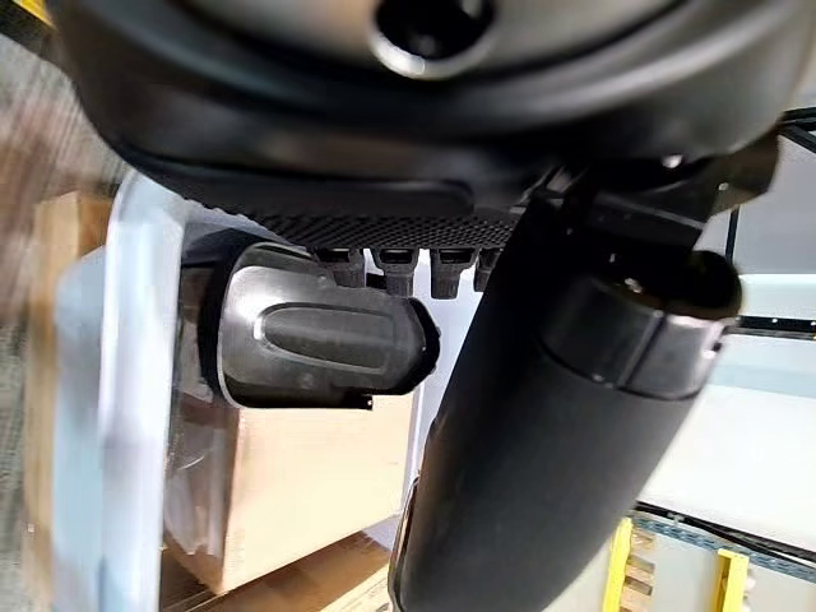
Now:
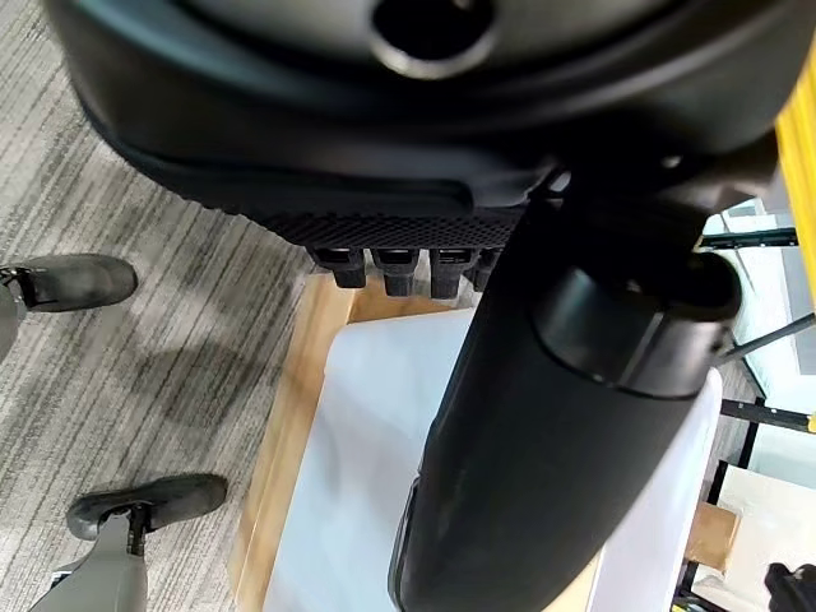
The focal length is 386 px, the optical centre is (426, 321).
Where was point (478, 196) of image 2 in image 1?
on the gripper
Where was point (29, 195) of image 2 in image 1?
out of view
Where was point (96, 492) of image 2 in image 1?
out of view
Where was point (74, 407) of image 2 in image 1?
out of view
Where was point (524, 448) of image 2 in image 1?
on the gripper
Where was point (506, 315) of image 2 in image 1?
on the gripper
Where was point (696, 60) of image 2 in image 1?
on the gripper
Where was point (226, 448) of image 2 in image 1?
out of view
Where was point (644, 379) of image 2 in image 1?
on the gripper
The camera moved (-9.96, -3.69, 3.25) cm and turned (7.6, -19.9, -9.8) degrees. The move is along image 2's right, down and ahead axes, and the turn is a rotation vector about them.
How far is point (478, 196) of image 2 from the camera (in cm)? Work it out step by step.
Match in image 1: it moves with the camera, so can't triangulate
Depth by eye ≈ 5.5 cm
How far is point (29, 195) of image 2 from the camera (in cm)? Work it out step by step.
Match in image 1: out of view, so can't triangulate
Depth by eye ≈ 42.4 cm
